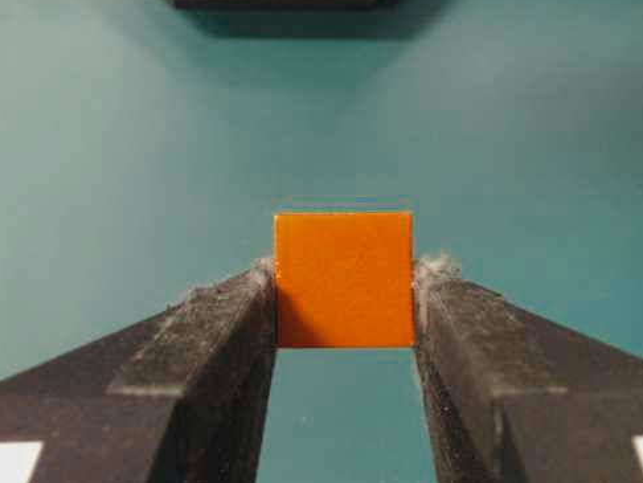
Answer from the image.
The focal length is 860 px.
Under 8in from the camera, the point at 131,138? Answer: no
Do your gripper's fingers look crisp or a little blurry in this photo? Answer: They look a little blurry.
I want to know how far the point at 89,196 is from the camera. Answer in a sentence. Answer: Looking through the camera, the point at 89,196 is about 12.5in away.
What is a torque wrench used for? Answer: It is used to tighten a bolt or nut to a specific torque.
How far away from the viewer does the block at 345,281 sit? Answer in a sentence. Answer: From the viewpoint of this photo, the block at 345,281 is 5.7in away.
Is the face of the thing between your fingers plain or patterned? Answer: Its face is plain, with no clear pattern on it.
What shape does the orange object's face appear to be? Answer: Roughly square
Give the depth of the point at 600,270 relative to the camera. Answer in a sentence. Answer: Relative to the camera, the point at 600,270 sits at a depth of 12.3in.
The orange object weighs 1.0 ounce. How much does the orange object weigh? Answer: It weighs 1.0 ounce.
